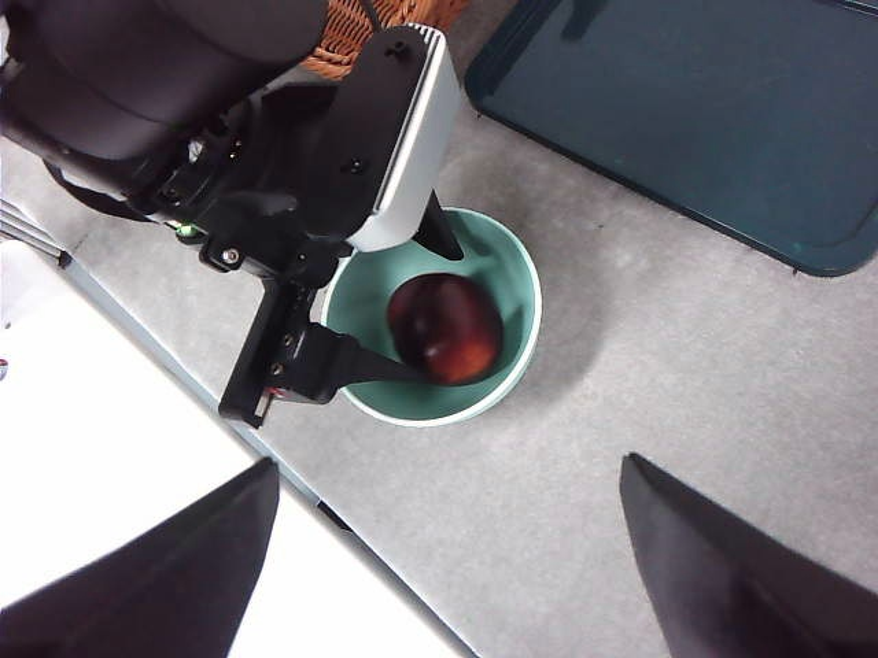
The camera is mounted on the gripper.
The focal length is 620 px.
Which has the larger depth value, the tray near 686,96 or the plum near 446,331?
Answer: the tray
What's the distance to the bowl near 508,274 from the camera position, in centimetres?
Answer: 33.9 cm
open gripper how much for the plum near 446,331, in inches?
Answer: 2.3 in
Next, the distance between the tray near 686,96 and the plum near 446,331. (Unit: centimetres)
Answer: 21.0 cm
